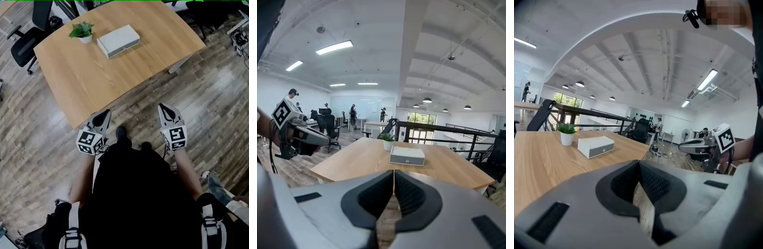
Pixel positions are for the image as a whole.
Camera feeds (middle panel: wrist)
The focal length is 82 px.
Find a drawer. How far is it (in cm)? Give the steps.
Location: (406, 161)
Edges: (390, 154), (424, 158)
Apparent span = √((424 - 390)² + (158 - 154)²) = 34 px
Actual span ≈ 24.2 cm
Depth = focal length · actual span / apparent span = 82 · 24.2 / 34 = 58.4 cm
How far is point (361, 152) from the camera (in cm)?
67.0
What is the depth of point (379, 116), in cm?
526.8
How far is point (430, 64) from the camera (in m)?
2.884
